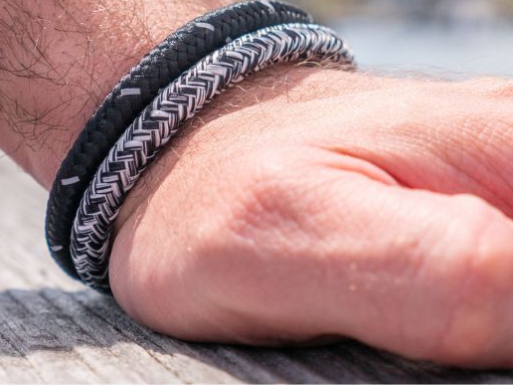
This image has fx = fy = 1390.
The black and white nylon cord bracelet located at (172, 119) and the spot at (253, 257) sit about 4.1 centimeters from each other.
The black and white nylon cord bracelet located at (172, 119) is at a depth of 25.2 centimeters.
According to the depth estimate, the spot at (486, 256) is 20.4 centimeters from the camera.
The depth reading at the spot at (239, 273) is 22.1 centimeters.
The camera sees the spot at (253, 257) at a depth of 21.9 centimeters.
